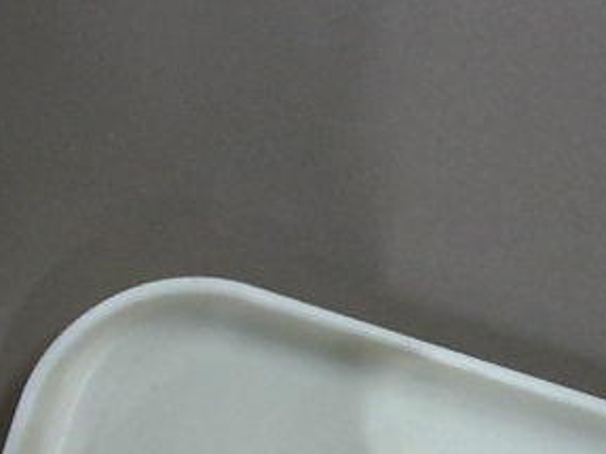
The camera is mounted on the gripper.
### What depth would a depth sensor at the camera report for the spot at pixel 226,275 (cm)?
20.0 cm.

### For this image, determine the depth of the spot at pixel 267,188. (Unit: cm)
20.0 cm.

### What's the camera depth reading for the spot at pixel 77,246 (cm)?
19.6 cm.

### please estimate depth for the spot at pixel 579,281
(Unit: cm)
21.0 cm.

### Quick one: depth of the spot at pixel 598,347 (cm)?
21.1 cm.

